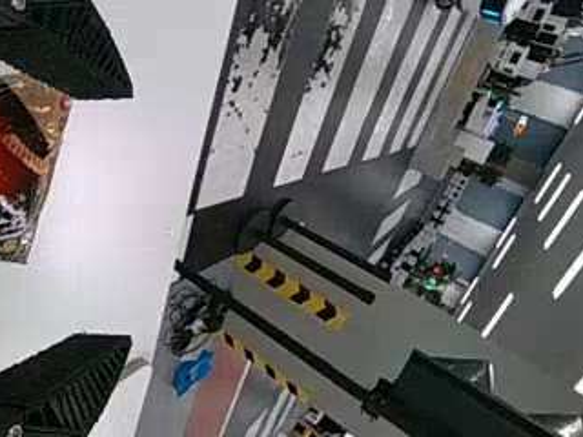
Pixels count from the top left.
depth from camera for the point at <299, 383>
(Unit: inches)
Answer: 100.5 in.
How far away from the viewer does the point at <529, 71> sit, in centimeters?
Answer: 803.1 cm.
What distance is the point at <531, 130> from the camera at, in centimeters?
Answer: 1135.8 cm.
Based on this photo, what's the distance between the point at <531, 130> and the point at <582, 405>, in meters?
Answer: 10.938 m.
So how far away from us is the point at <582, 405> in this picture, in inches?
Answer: 94.0 in.
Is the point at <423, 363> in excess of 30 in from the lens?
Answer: Yes.
